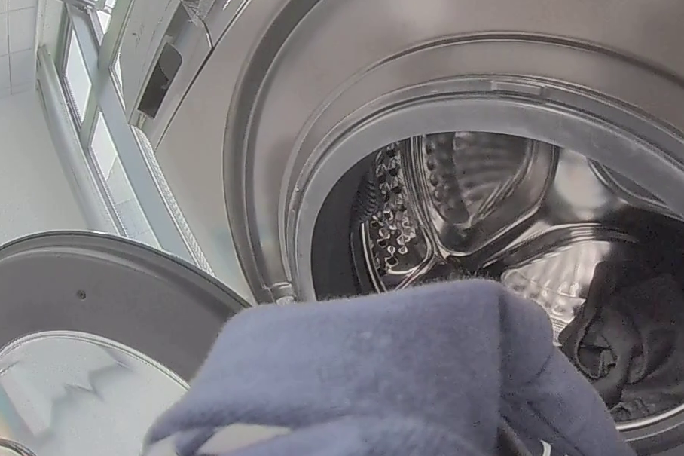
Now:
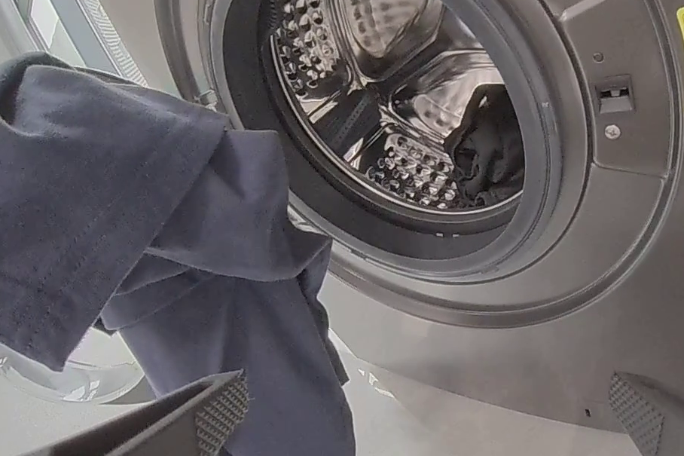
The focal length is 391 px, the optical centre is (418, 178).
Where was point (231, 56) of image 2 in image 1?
[320, 247]
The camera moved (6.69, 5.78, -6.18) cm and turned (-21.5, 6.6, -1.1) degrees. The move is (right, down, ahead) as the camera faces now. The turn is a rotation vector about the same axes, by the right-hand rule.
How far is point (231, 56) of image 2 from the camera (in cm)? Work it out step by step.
In image 1: (320, 247)
Lens distortion: too large to triangulate
Depth by eye ≈ 32.4 cm
